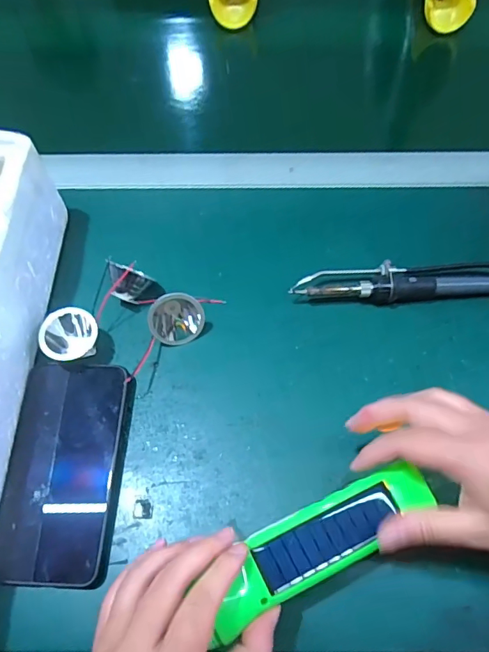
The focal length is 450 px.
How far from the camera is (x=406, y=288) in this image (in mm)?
379

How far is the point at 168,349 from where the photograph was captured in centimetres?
38.0

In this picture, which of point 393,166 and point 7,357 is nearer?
point 7,357

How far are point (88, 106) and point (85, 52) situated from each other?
0.391 feet

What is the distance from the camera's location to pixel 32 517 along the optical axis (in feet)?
1.00

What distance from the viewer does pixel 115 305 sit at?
0.40 m

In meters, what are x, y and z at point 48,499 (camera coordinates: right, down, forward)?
(-0.142, 0.128, 0.310)

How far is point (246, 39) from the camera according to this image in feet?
4.32

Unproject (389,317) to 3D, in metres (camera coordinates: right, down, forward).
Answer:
(0.125, -0.003, 0.387)

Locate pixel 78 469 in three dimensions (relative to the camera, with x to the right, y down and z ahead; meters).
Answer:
(-0.123, 0.109, 0.322)

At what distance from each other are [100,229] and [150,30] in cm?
117.0

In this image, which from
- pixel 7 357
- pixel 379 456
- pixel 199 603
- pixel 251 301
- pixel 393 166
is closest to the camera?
pixel 199 603

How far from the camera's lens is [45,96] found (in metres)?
1.32

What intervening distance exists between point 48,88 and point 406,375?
4.288ft

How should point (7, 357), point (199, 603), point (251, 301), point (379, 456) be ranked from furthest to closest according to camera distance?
1. point (251, 301)
2. point (7, 357)
3. point (379, 456)
4. point (199, 603)

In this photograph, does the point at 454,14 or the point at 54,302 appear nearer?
the point at 54,302

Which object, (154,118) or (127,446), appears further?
(154,118)

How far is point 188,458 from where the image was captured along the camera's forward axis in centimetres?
33.3

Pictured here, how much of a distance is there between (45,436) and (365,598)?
26.5cm

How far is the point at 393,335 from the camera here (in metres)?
0.38

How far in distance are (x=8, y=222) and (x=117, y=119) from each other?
4.006 ft

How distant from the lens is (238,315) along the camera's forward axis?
0.40 metres

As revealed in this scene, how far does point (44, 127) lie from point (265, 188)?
112.4 cm
